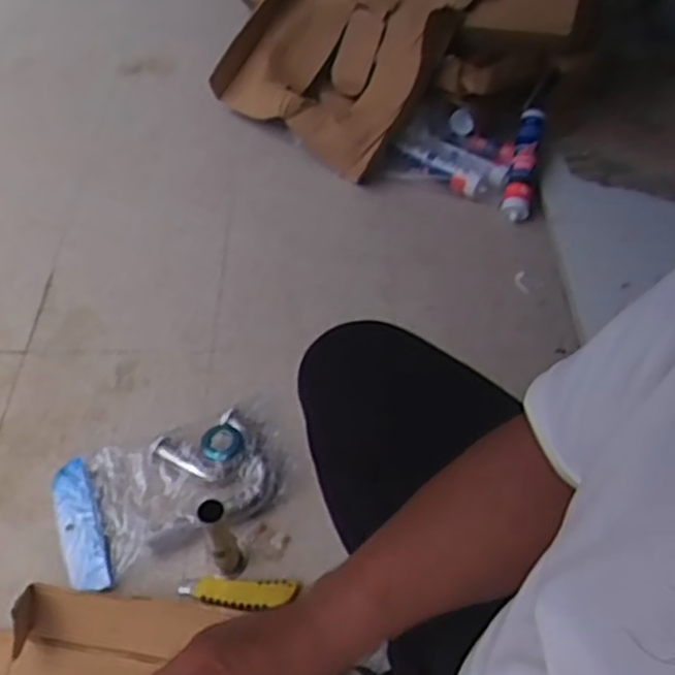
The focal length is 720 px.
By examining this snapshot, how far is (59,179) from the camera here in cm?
158.6

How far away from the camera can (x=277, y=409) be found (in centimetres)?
111.6

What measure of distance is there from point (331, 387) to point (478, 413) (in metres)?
0.141

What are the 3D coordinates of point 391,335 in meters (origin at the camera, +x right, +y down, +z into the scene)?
(0.052, -0.001, 0.690)

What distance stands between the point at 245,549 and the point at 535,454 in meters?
0.599

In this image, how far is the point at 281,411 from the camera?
111.4 centimetres

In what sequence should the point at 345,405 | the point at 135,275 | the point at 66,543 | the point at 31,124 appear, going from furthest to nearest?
the point at 31,124 → the point at 135,275 → the point at 66,543 → the point at 345,405

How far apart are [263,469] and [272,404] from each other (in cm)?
13.4

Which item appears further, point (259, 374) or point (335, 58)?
point (335, 58)

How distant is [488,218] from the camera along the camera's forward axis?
1.464 metres

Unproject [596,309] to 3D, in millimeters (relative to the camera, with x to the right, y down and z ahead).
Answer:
(459, -50, 1274)

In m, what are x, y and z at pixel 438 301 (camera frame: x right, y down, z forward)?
(0.184, -0.065, 1.313)

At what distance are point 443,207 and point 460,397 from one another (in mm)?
863

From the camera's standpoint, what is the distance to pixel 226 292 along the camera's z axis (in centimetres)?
123.2

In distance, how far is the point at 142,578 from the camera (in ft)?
3.107

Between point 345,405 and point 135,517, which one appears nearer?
point 345,405

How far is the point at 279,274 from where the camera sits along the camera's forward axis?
4.265 feet

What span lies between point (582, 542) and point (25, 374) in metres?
1.036

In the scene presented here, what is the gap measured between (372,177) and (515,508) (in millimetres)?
1125

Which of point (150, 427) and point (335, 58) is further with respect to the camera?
point (335, 58)

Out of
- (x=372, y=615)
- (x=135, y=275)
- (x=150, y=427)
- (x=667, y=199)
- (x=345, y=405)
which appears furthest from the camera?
(x=667, y=199)

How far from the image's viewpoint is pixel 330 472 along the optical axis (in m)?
0.693

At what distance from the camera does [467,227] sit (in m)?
1.453
